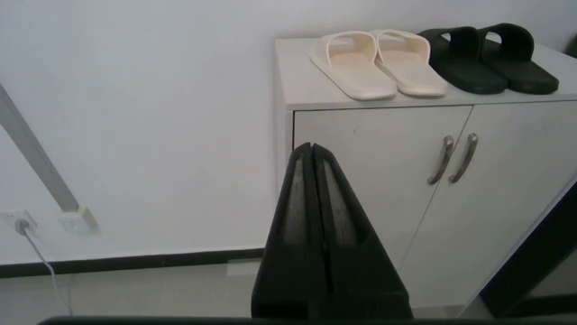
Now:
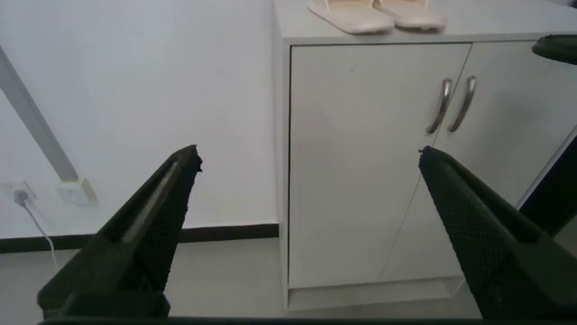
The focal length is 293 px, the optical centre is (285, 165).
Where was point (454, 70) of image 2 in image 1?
[456, 129]
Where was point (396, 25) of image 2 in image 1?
[399, 91]
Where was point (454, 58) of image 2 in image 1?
[456, 118]
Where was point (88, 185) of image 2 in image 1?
[90, 214]
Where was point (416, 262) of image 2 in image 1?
[415, 293]
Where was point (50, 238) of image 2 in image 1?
[49, 264]
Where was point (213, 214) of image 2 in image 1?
[213, 240]
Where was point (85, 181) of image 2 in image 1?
[86, 211]
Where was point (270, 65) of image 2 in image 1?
[271, 102]
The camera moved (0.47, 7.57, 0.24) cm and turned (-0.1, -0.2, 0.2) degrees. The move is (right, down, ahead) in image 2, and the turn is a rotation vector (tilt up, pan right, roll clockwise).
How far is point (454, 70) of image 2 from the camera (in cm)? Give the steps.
Match in image 1: (456, 129)
Lens distortion: small
Corrected for the turn = (456, 129) rotated by (0.1, 0.2, -0.2) degrees = (457, 128)
Parallax in y = 128 - 70 = 58 px
Pixels from centre = 128 - 165 = -37 px
Depth = (focal length × move down - pixels from centre × move ahead) / parallax = (293 × 7.57 - (-37) × 0.24) / 58 = (2218.01 - (-8.88)) / 58 = 2226.89 / 58 = 38.4 cm
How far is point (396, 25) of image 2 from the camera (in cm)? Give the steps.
Match in image 1: (399, 91)
Lens distortion: small
Corrected for the turn = (399, 91) rotated by (0.1, 0.2, -0.2) degrees = (400, 90)
Parallax in y = 90 - 25 = 65 px
Pixels from centre = 90 - 165 = -75 px
Depth = (focal length × move down - pixels from centre × move ahead) / parallax = (293 × 7.57 - (-75) × 0.24) / 65 = (2218.01 - (-18)) / 65 = 2236.01 / 65 = 34.4 cm
